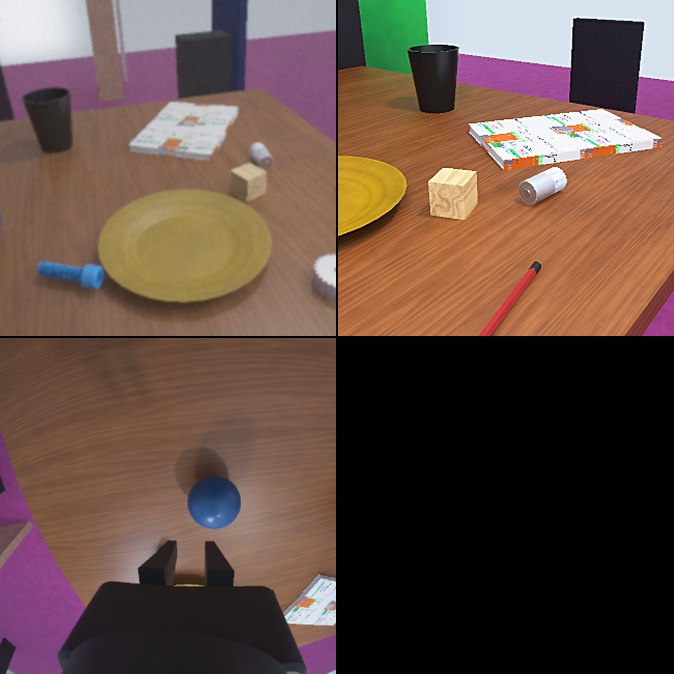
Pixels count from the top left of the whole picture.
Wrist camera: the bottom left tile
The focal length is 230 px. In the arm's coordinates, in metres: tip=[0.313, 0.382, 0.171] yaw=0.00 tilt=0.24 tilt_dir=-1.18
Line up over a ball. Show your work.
Ball: pixel (213, 501)
Going straight down, the gripper lands at: (185, 479)
Gap right in the picture ≈ 0.030 m
Gap up in the picture ≈ -0.004 m
Picture right, in the arm's axes = (cos(yaw), sin(yaw)) = (cos(0.00), sin(0.00)) = (1.000, 0.000)
Picture up, in the arm's axes = (-sin(yaw), cos(yaw)) = (0.000, 1.000)
Move = gap right × picture right + gap up × picture up = 0.030 × (1.000, 0.000) + (-0.004) × (0.000, 1.000) = (0.030, -0.004) m
Target = tip + move = (0.313, 0.382) + (0.030, -0.004) = (0.343, 0.378) m
Distance to move = √(0.030² + (-0.004)²) = 0.030 m
Lined up before moving (within 0.02 m)? 0.030 ≥ 0.02, so no
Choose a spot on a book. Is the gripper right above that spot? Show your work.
Book: pixel (321, 598)
Going straight down, the gripper lands at: (185, 479)
Gap right in the picture ≈ 0.303 m
Gap up in the picture ≈ -0.288 m
Picture right, in the arm's axes = (cos(yaw), sin(yaw)) = (cos(0.00), sin(0.00)) = (1.000, 0.000)
Picture up, in the arm's axes = (-sin(yaw), cos(yaw)) = (0.000, 1.000)
Move = gap right × picture right + gap up × picture up = 0.303 × (1.000, 0.000) + (-0.288) × (0.000, 1.000) = (0.303, -0.288) m
Target = tip + move = (0.313, 0.382) + (0.303, -0.288) = (0.616, 0.094) m
Distance to move = √(0.303² + (-0.288)²) = 0.418 m
Lined up (within 0.02 m)? 0.418 ≥ 0.02, so no
